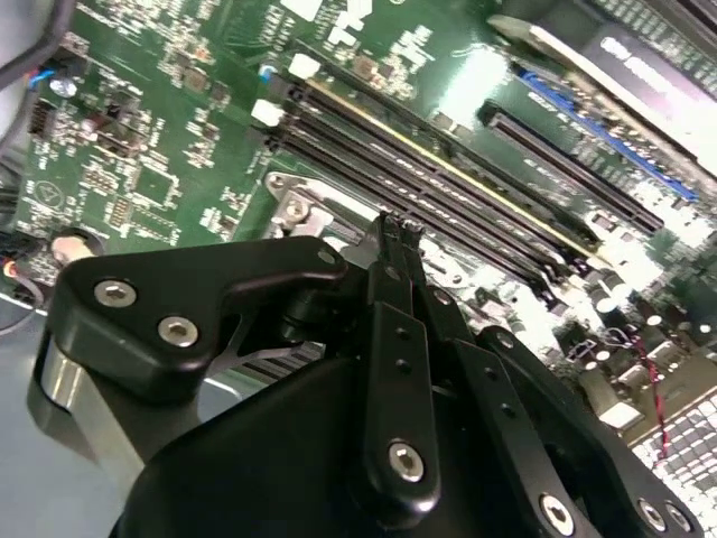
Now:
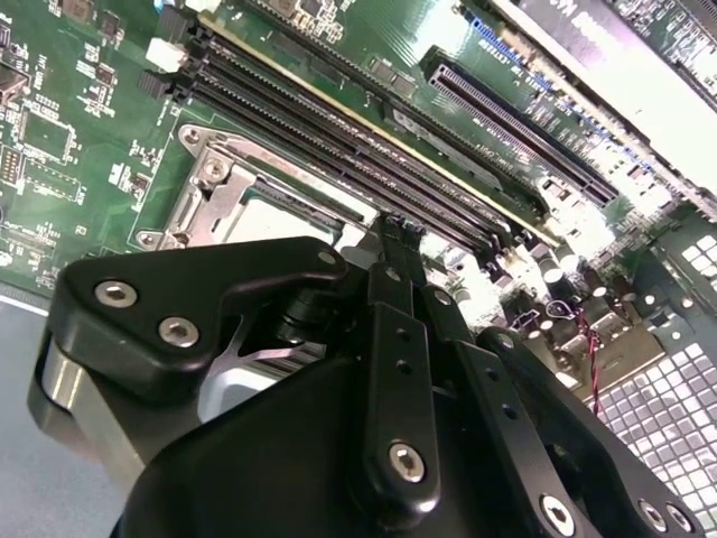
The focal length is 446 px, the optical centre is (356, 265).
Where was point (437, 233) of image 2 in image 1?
[493, 265]
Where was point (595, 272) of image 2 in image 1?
[647, 303]
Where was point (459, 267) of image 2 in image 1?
[514, 299]
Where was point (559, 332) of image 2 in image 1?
[616, 365]
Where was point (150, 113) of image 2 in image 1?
[243, 163]
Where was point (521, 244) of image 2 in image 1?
[574, 274]
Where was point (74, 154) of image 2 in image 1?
[175, 200]
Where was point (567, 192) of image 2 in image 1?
[614, 224]
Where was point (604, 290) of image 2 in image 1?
[658, 319]
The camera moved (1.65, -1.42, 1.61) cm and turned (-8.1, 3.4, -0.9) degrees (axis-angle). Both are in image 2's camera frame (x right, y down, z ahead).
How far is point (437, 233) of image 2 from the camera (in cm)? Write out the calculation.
Match in image 1: (493, 265)
Lens distortion: small
With the camera's turn undone = (493, 265) rotated by (8.1, -3.4, 0.9) degrees = (466, 204)
Parallax in x = 466 - 437 = 29 px
Pixels from centre = 466 - 356 = 110 px
Depth = (focal length · move right - pixels from centre · move ahead) / parallax = (446 · 1.65 - 110 · 1.61) / 29 = (735.9 - 177.1) / 29 = 558.8 / 29 = 19.3 cm
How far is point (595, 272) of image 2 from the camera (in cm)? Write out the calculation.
Match in image 1: (647, 303)
Lens distortion: small
With the camera's turn undone = (647, 303) rotated by (8.1, -3.4, 0.9) degrees = (610, 244)
Parallax in y = 244 - 272 = -28 px
Pixels from centre = 244 - 265 = -21 px
Depth = (focal length · move down - pixels from centre · move ahead) / parallax = (446 · (-1.42) - (-21) · 1.61) / (-28) = (-633.32 - (-33.81)) / (-28) = -599.51 / (-28) = 21.4 cm
